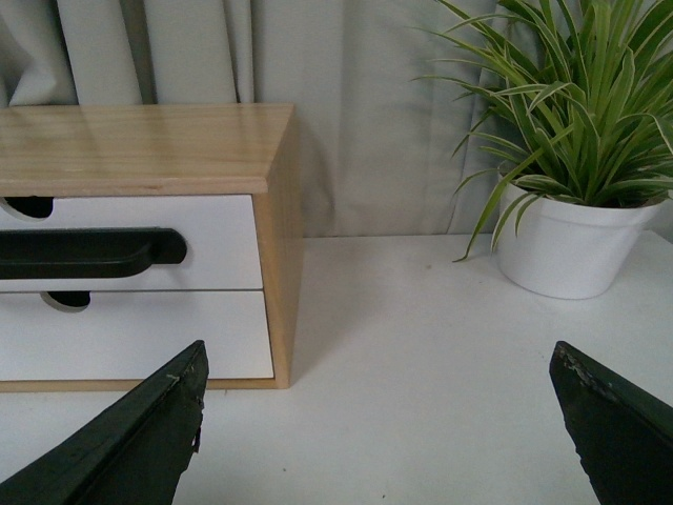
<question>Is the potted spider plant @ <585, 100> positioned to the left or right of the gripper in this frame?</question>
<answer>Right</answer>
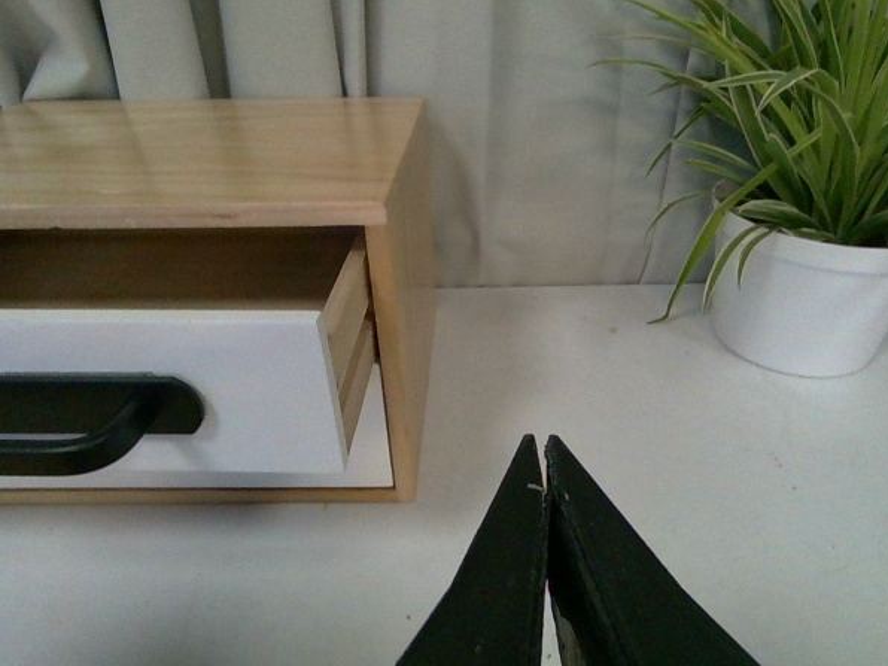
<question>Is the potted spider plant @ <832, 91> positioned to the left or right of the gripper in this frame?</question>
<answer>Right</answer>
